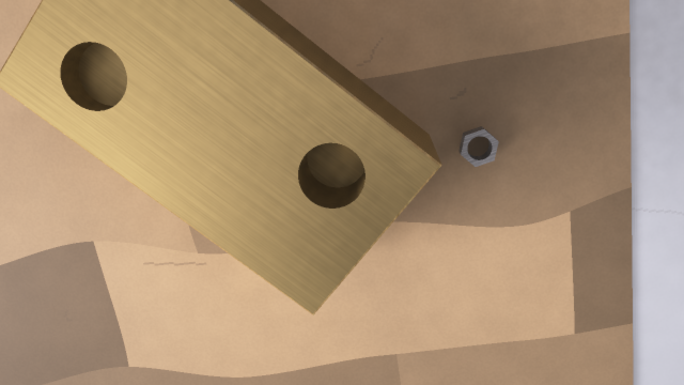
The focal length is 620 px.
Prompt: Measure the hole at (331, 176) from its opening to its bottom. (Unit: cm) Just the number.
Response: 1.9

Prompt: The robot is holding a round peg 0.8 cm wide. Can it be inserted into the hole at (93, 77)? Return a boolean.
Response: true

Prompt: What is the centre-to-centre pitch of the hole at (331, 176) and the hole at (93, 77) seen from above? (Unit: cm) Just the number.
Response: 5.9

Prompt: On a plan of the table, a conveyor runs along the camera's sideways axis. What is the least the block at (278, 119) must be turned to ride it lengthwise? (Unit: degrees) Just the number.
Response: 38

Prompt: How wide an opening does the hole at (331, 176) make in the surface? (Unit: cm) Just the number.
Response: 1.6

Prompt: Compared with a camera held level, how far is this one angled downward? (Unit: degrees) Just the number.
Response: 74

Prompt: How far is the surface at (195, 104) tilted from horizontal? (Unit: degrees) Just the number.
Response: 0

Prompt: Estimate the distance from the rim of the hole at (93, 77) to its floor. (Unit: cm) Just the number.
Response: 0.9

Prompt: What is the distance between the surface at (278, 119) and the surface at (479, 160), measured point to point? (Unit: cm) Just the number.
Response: 6.4

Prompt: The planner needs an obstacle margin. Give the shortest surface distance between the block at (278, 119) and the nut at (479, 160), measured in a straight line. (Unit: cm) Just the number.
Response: 0.9

